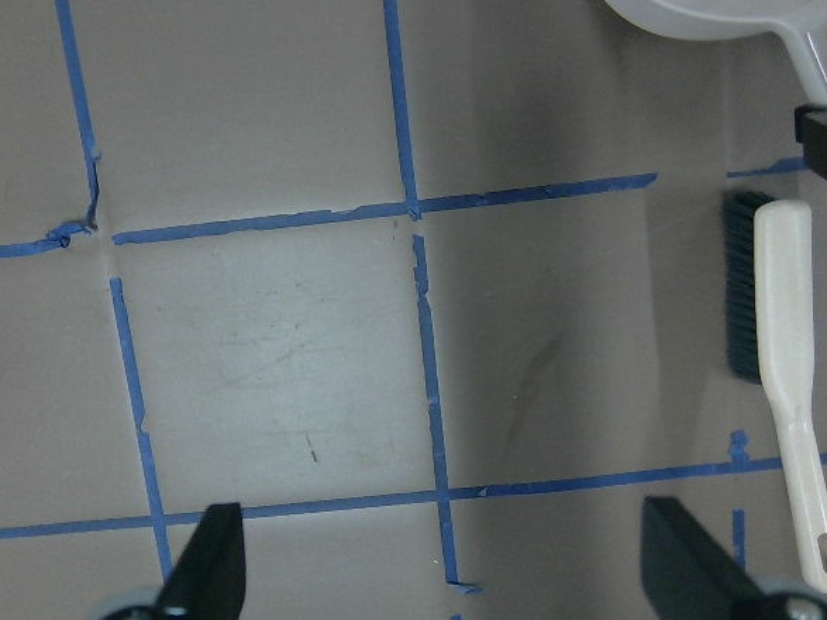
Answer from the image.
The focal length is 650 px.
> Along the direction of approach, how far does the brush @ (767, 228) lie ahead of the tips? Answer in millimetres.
around 293 millimetres
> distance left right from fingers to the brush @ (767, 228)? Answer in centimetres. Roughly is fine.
24 centimetres right
